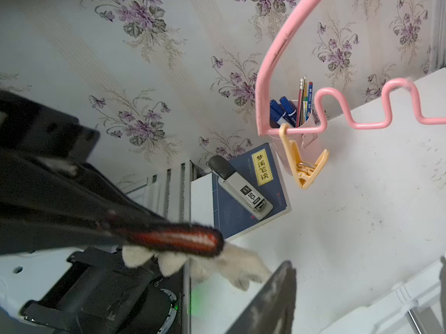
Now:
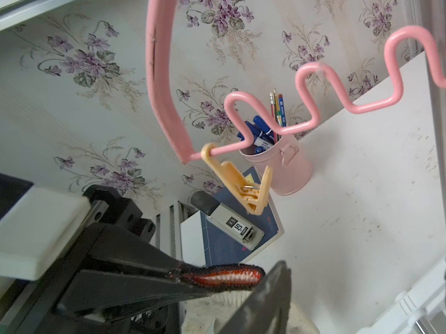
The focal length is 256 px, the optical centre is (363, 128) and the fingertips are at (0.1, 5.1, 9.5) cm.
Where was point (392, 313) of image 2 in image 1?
[388, 299]
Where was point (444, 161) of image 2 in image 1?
out of view
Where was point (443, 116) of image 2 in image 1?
out of view
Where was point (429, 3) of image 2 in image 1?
out of view
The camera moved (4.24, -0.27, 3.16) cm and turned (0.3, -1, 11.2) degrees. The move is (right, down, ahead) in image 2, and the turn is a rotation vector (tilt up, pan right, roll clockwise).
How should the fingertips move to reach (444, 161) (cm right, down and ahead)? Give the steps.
Same point in image 1: out of view, so can't triangulate
Depth by eye ≈ 18.8 cm
Right of the camera ≈ 5.9 cm
Down from the camera ≈ 2.2 cm
Offset = (right, down, depth) - fingertips = (5.9, 2.2, 18.8) - (0.1, 5.1, 9.5) = (5.8, -2.9, 9.3) cm
Between the fingers? no
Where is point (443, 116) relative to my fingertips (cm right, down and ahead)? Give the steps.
Same point in image 1: out of view, so can't triangulate
Depth by eye ≈ 15.9 cm
Right of the camera = (x - centre x) * depth / focal length = (443 - 363) * 15.9 / 256 = 5.0 cm
Down from the camera = (y - centre y) * depth / focal length = (116 - 128) * 15.9 / 256 = -0.7 cm
Offset = (right, down, depth) - fingertips = (5.0, -0.7, 15.9) - (0.1, 5.1, 9.5) = (4.9, -5.8, 6.4) cm
Between the fingers? no
